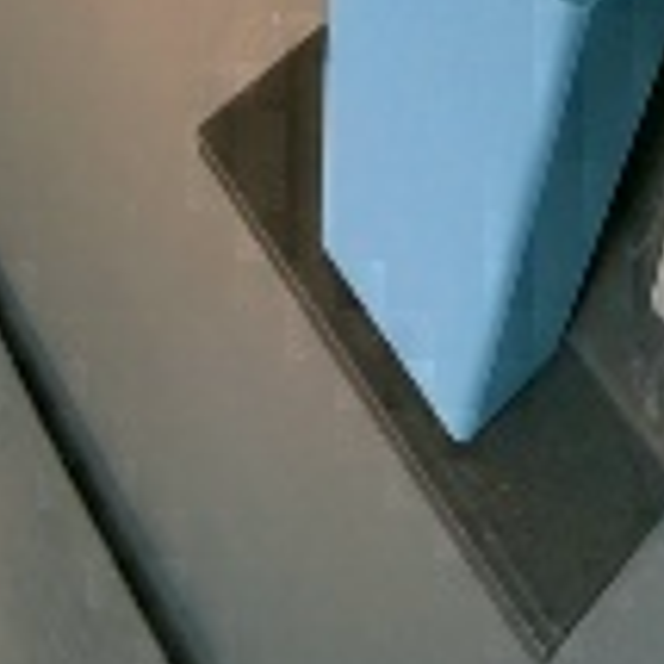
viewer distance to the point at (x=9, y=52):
33 centimeters.
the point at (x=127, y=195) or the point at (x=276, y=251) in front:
The point at (x=276, y=251).
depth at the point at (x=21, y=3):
33 centimeters.
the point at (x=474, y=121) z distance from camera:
14 centimeters.
